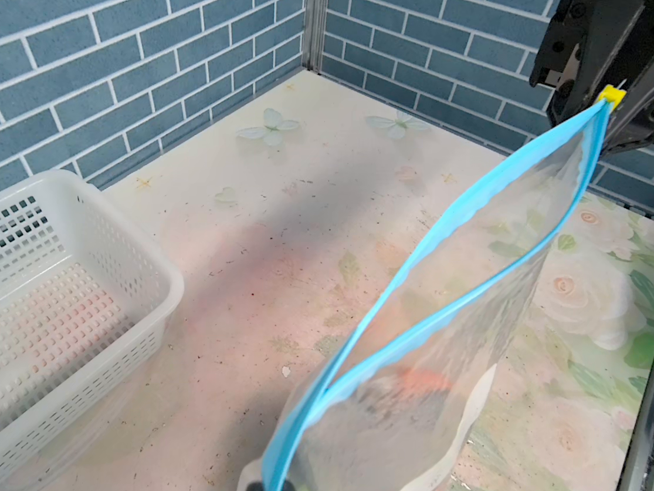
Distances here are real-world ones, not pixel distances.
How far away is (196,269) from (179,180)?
17.9 centimetres

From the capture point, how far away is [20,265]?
429mm

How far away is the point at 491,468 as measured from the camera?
0.402 metres

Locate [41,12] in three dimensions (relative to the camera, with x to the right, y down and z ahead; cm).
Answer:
(-33.5, -25.4, 42.9)

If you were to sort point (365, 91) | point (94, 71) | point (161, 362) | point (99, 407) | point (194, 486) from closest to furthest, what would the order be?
point (194, 486) → point (99, 407) → point (161, 362) → point (94, 71) → point (365, 91)

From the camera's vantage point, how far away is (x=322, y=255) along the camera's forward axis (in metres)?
0.549

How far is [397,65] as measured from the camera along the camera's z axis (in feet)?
2.811

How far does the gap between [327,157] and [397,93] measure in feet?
0.944

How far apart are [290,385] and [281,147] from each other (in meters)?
0.410

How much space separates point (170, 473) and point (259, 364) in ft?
0.443

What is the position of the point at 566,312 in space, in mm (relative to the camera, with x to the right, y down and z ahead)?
(292, 80, 541)

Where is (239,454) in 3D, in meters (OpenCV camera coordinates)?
(-0.087, 0.191, 0.368)

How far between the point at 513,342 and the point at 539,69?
1.046 feet

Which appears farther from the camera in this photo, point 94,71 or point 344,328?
point 94,71

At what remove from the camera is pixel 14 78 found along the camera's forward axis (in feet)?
1.407

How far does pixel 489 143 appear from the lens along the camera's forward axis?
83.8 cm

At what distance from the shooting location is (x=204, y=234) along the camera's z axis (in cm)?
54.5

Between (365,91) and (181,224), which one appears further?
(365,91)

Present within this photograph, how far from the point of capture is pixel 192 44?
0.644 metres

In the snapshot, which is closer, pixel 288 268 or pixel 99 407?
pixel 99 407

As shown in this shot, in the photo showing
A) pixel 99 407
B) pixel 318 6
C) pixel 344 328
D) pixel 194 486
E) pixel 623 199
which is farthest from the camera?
pixel 318 6

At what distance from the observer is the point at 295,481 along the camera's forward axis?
85 millimetres

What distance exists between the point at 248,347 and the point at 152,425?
12.7cm
